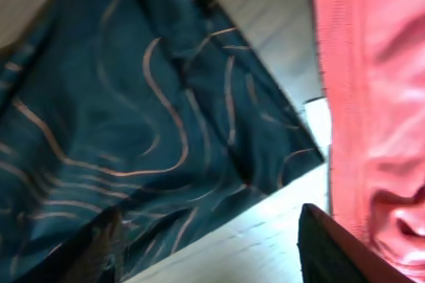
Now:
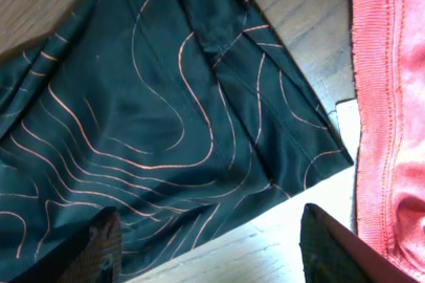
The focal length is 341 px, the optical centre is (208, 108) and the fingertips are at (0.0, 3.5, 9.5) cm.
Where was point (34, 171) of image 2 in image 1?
[5, 184]
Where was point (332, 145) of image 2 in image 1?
[304, 143]
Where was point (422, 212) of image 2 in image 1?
[394, 204]
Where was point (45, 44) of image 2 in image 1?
[11, 55]
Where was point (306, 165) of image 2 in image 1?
[279, 164]
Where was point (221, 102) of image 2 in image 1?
[190, 107]
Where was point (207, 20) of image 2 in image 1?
[172, 26]
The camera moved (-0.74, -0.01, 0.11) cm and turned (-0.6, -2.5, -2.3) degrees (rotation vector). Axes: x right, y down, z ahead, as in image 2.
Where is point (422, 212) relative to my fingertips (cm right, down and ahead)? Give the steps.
Match in image 1: (394, 204)
Lens distortion: small
Without the rotation = (394, 204) rotated by (0.6, 2.5, 2.3) degrees = (409, 210)
Shift in x = 409 − 422 = -13 px
Pixels from centre = 409 − 208 = 201 px
Depth = (focal length × move right − pixels from centre × move ahead) ÷ shift = (341 × (-0.74) − 201 × 0.11) ÷ (-13) = (-252.34 − 22.11) ÷ (-13) = -274.45 ÷ (-13) = 21.1 cm
Right of the camera ≈ 13.4 cm
Down from the camera ≈ 6.5 cm
From the fingertips = (right, down, depth) − fingertips = (13.4, 6.5, 21.1) − (0.0, 3.5, 9.5) = (13.4, 3.0, 11.6) cm
If I closed now, would that point be between the fingertips? no
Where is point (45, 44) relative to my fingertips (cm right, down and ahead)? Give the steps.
Match in image 1: (11, 55)
Lens distortion: small
Without the rotation = (11, 55) rotated by (0.6, 2.5, 2.3) degrees = (32, 45)
Shift in x = 32 − 45 = -13 px
Pixels from centre = 32 − 208 = -176 px
Depth = (focal length × move right − pixels from centre × move ahead) ÷ shift = (341 × (-0.74) − (-176) × 0.11) ÷ (-13) = (-252.34 − (-19.36)) ÷ (-13) = -232.98 ÷ (-13) = 17.9 cm
Right of the camera = (x − centre x) × depth ÷ focal length = (45 − 208) × 17.9 ÷ 341 = -8.6 cm
Down from the camera = (y − centre y) × depth ÷ focal length = (44 − 108) × 17.9 ÷ 341 = -3.4 cm
From the fingertips = (right, down, depth) − fingertips = (-8.6, -3.4, 17.9) − (0.0, 3.5, 9.5) = (-8.6, -6.9, 8.4) cm
If I closed now, would that point be between the fingertips? no
